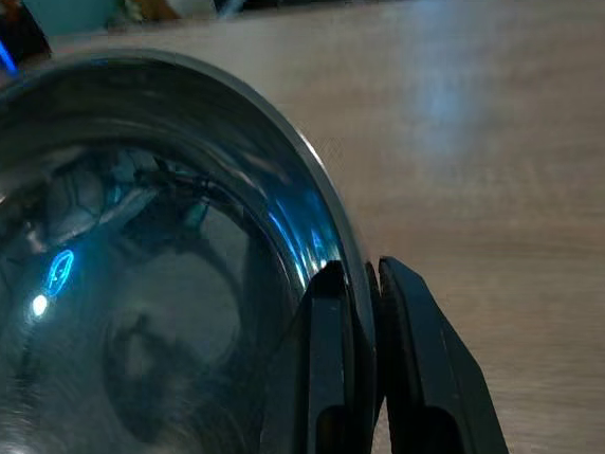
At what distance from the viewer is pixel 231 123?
0.115m

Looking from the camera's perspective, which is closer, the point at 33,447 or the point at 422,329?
the point at 422,329

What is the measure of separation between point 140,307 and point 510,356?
5.81 inches

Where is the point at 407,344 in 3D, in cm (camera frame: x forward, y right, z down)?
(7.2, 1.8, 2.0)

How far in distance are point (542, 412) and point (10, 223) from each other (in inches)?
7.96

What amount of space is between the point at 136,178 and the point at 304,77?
0.916 ft

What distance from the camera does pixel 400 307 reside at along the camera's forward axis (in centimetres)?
7.9

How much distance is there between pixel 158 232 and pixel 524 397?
151 mm

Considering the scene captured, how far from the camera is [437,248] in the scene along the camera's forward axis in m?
0.226

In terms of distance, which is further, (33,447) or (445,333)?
(33,447)

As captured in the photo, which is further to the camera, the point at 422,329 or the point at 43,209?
the point at 43,209

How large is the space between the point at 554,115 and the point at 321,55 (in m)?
0.217

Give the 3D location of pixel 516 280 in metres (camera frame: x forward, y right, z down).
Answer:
(0.203, 0.102, 0.026)

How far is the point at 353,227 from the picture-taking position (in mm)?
89

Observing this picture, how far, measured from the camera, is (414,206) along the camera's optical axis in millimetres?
250

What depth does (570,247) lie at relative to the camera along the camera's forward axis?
0.208 m

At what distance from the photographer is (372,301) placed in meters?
0.084

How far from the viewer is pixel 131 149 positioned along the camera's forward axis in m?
0.138

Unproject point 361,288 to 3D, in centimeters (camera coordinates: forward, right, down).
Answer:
(8.4, 1.1, 1.2)

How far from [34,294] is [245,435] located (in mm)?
87

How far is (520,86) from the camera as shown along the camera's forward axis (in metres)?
0.305
